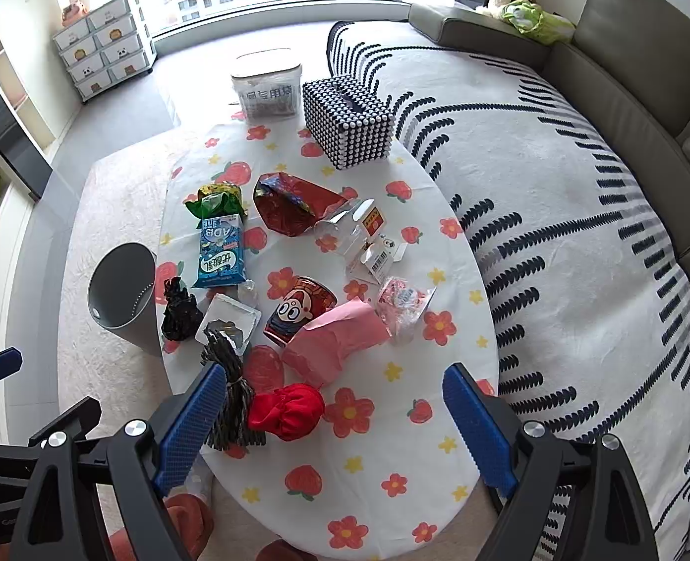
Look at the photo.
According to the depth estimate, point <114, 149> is 119.4 cm from the camera.
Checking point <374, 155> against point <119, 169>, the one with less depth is point <374, 155>.
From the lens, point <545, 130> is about 61.7 cm away.
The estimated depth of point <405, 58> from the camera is 74.4 cm.
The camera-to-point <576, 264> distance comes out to 46.1 cm.
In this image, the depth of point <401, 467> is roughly 35.1 cm.
